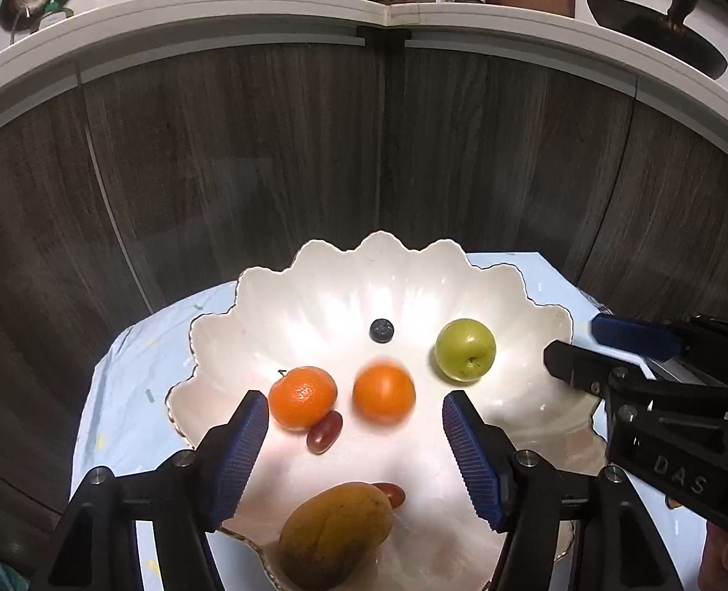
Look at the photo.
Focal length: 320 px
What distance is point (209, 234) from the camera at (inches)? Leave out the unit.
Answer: 14.5
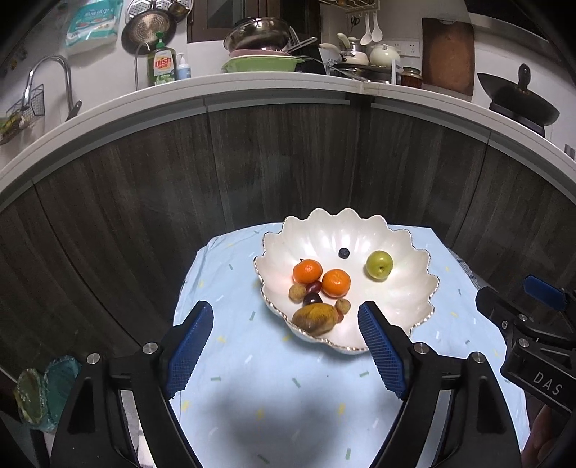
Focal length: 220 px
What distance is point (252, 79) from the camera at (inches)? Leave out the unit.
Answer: 13.5
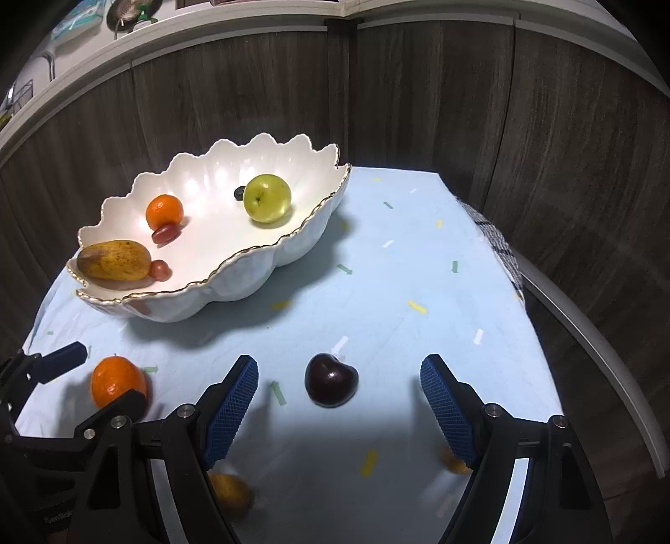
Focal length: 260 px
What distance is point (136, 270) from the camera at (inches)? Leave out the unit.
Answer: 6.7
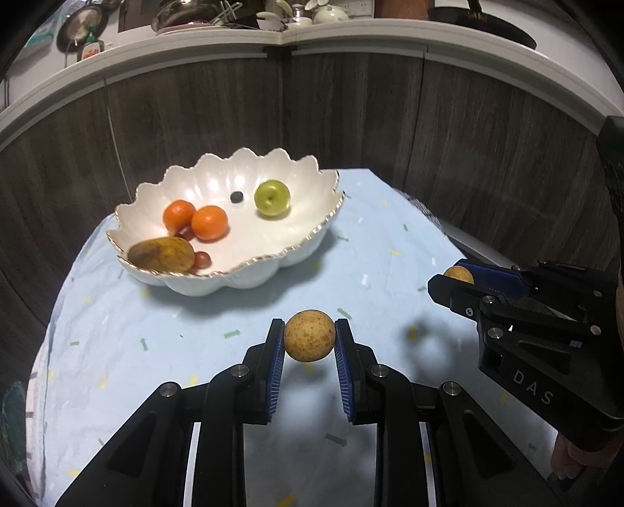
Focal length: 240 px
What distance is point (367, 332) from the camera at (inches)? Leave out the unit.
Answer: 7.8
